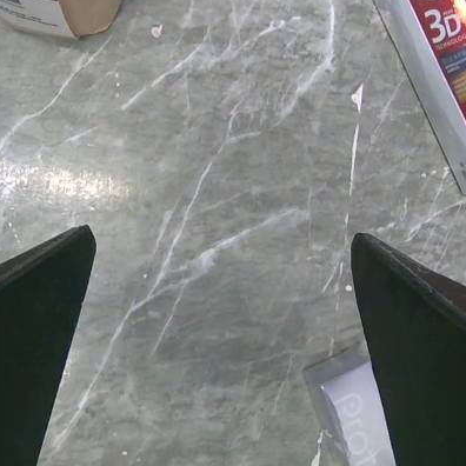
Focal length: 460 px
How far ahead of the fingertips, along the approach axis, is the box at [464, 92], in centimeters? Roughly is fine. Around 22 centimeters to go.
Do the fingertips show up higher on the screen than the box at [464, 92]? No.
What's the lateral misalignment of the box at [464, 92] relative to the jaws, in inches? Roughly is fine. Looks like 7 inches right.
